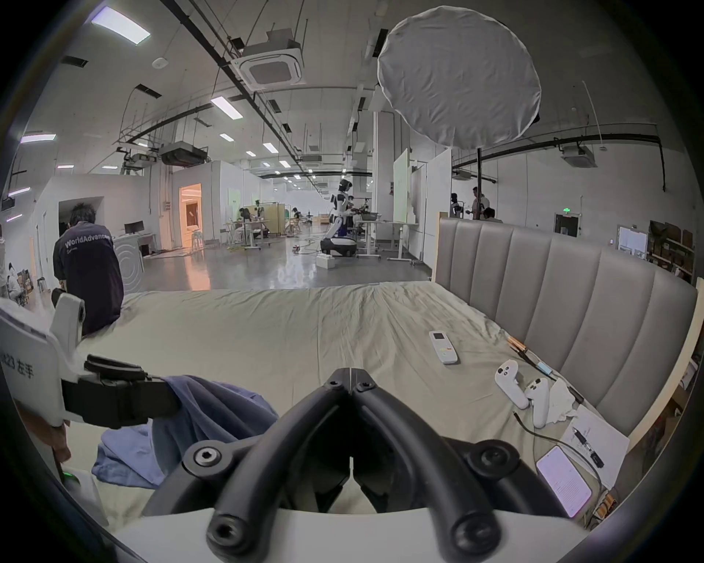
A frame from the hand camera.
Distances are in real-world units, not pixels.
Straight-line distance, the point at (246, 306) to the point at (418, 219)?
Roughly 3560 mm.
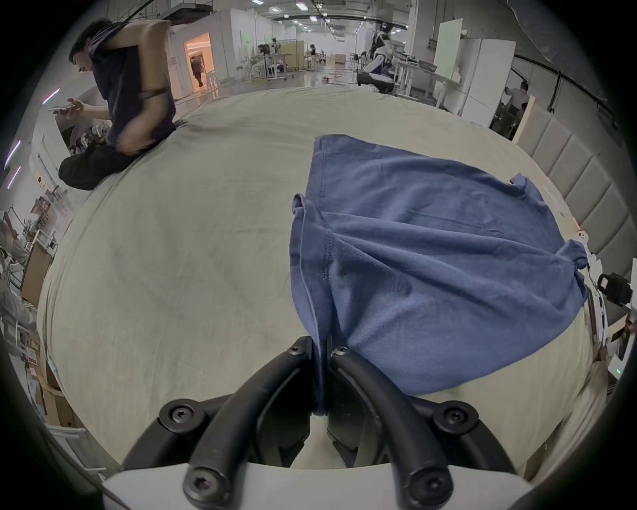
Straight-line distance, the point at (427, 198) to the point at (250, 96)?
Roughly 812 mm.
